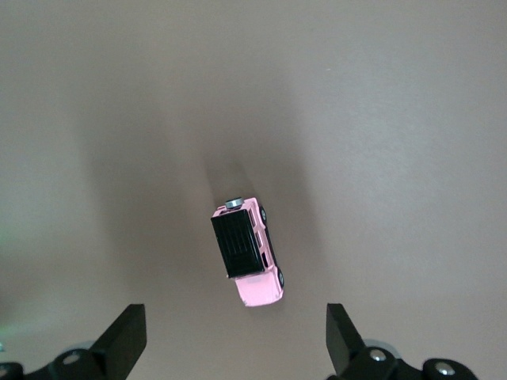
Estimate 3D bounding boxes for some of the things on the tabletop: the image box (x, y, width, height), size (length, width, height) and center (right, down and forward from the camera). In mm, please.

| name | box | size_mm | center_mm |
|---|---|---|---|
| pink toy car | [211, 198, 73, 108] | [126, 51, 50] | [-3, 71, 352] |

